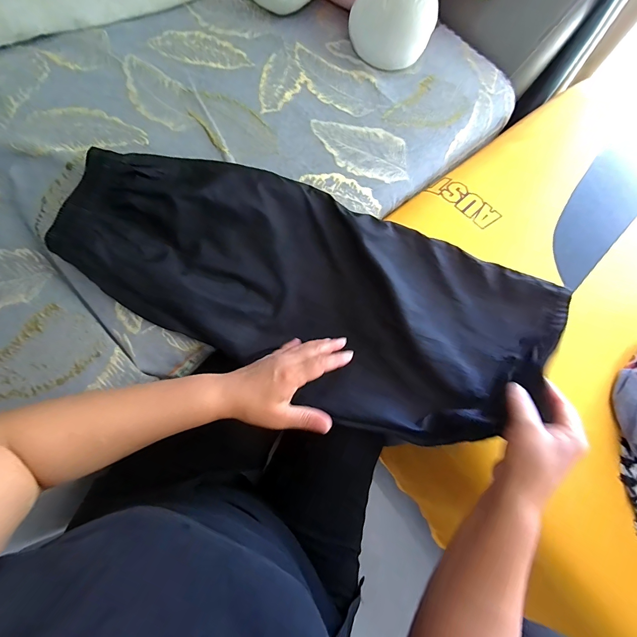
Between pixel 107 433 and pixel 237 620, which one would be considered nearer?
pixel 237 620

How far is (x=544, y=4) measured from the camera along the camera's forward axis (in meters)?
0.59

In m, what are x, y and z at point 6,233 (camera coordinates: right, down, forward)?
(-0.415, -0.113, 0.450)

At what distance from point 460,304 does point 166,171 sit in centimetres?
44.5

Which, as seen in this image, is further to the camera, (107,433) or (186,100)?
(186,100)

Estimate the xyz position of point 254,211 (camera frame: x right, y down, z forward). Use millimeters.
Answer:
(-84, -141, 444)

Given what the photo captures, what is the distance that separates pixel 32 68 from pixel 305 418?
2.199 ft

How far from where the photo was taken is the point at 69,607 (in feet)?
0.60

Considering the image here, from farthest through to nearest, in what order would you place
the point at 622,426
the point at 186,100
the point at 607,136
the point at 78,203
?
the point at 607,136 → the point at 186,100 → the point at 622,426 → the point at 78,203

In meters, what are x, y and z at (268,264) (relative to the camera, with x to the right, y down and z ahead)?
(-0.068, -0.074, 0.466)

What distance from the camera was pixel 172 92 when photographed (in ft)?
1.73

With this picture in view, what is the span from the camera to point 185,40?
0.57m

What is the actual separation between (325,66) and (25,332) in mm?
604

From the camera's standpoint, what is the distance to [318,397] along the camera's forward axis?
0.47 meters

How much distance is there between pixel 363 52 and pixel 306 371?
1.796 feet

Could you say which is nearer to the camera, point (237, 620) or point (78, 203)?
point (237, 620)

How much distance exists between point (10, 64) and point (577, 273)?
94.7 centimetres

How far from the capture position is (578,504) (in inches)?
18.74

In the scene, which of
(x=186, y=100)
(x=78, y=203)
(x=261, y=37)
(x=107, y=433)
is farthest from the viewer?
(x=261, y=37)

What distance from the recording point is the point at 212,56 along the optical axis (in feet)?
1.85

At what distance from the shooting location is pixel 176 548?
240mm

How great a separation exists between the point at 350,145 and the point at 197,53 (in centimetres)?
30.2

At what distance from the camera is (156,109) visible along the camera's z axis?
51.4 centimetres
